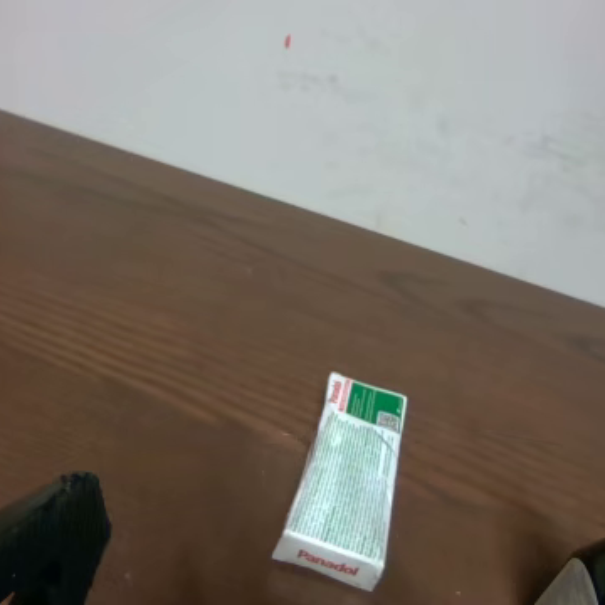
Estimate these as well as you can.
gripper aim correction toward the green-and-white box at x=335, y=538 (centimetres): 0.8 to the left, then 13.6 down
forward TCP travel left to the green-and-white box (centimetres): 10.7
